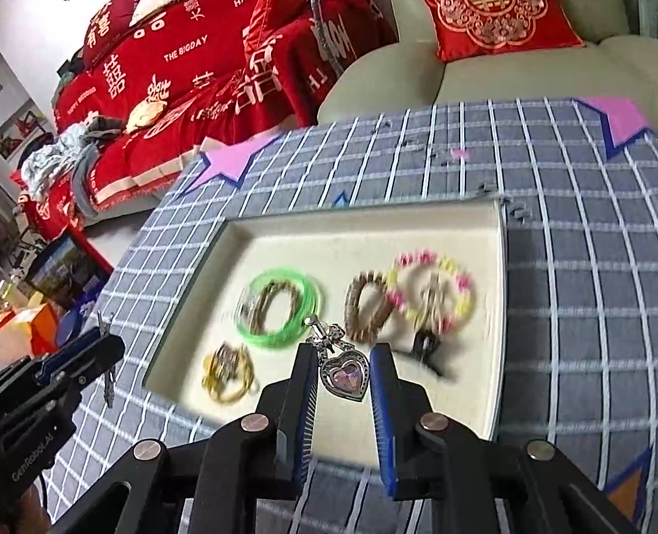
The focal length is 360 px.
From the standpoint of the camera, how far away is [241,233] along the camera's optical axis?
0.401m

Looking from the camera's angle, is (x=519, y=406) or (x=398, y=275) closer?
(x=519, y=406)

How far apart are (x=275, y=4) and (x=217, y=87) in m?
0.484

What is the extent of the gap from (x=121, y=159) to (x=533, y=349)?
168.8 cm

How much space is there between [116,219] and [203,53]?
111.1cm

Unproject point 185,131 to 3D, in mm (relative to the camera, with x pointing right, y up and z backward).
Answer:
(-512, 481, -1123)

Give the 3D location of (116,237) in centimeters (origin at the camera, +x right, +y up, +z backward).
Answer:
(-118.5, 16.3, -172.6)

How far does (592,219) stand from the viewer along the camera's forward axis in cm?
25.0

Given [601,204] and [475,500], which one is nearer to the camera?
[475,500]

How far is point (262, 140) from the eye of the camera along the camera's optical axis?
574 mm

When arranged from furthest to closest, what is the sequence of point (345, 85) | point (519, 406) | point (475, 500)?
point (345, 85)
point (519, 406)
point (475, 500)

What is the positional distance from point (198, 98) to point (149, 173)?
14.49 inches

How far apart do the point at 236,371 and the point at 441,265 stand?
197 millimetres

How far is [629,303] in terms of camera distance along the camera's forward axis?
19.6cm

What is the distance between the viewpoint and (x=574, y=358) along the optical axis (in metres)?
0.195

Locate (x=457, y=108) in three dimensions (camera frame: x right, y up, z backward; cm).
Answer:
(17.0, 21.3, -42.0)

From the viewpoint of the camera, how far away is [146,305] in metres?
0.416

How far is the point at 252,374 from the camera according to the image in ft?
0.943

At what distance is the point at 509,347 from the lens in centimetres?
22.1

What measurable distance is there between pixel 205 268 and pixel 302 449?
323 millimetres

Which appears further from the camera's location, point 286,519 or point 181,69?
point 181,69

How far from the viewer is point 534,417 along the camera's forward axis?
18.6cm

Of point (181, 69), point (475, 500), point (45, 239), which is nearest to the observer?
point (475, 500)
